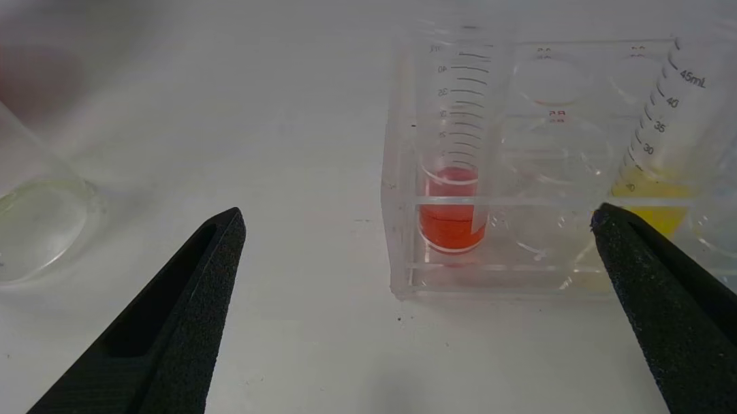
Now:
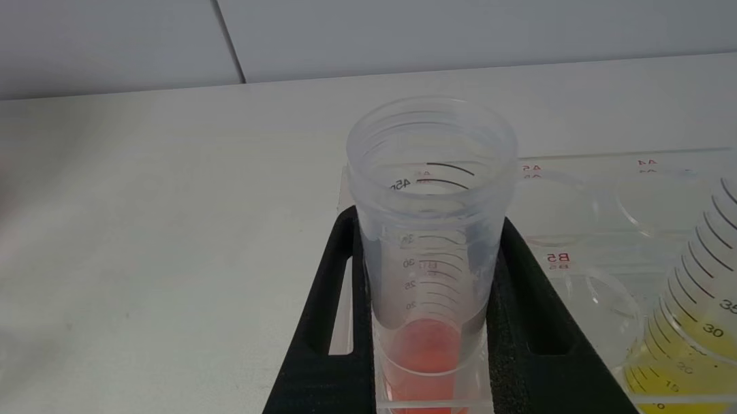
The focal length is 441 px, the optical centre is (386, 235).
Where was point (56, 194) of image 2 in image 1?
[121, 80]
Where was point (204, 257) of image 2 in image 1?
[258, 128]
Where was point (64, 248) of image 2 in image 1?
[137, 123]
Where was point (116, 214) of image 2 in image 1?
[177, 95]
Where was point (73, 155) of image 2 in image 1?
[129, 47]
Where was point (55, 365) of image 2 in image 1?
[149, 209]
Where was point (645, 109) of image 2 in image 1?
[644, 1]
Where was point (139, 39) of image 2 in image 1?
out of view
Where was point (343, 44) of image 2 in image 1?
out of view
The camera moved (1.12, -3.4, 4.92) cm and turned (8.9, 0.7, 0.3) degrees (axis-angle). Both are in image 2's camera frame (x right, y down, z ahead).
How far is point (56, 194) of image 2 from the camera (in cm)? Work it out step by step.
Same point in image 1: (121, 80)
Lens distortion: small
Corrected for the turn = (121, 80) rotated by (-8.9, -0.7, -0.3) degrees = (124, 154)
Parallax in x = 124 - 56 = 68 px
Pixels from centre = 124 - 386 = -262 px
Depth = (focal length * move right - pixels from centre * move ahead) / parallax = (441 * 1.12 - (-262) * 4.92) / 68 = (493.92 - (-1289.04)) / 68 = 1782.96 / 68 = 26.2 cm
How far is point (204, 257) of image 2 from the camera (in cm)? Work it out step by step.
Same point in image 1: (258, 128)
Lens distortion: small
Corrected for the turn = (258, 128) rotated by (-8.9, -0.7, -0.3) degrees = (255, 199)
Parallax in y = 199 - 257 = -58 px
Pixels from centre = 199 - 235 = -36 px
Depth = (focal length * move down - pixels from centre * move ahead) / parallax = (441 * (-3.4) - (-36) * 4.92) / (-58) = (-1499.4 - (-177.12)) / (-58) = -1322.28 / (-58) = 22.8 cm
